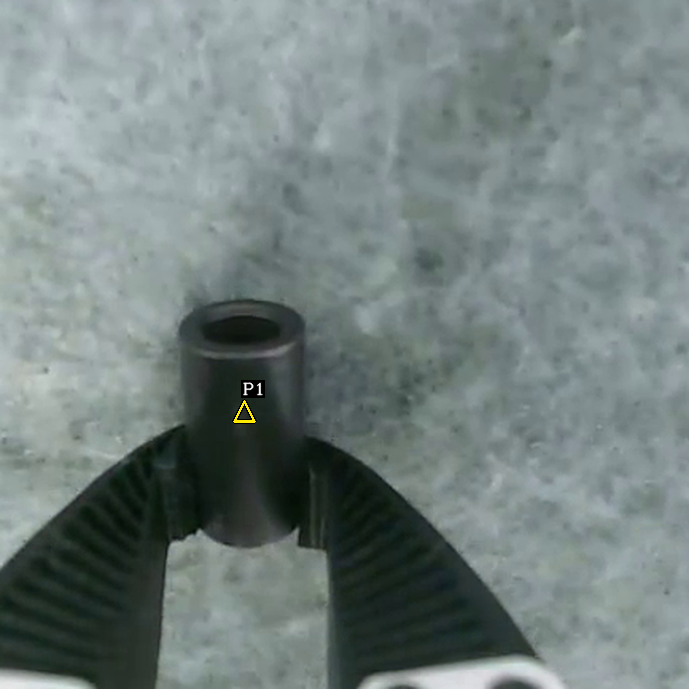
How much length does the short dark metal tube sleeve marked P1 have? about 3.9 centimeters
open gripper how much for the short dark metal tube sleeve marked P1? about 1.8 centimeters
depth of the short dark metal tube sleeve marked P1 about 10.3 centimeters
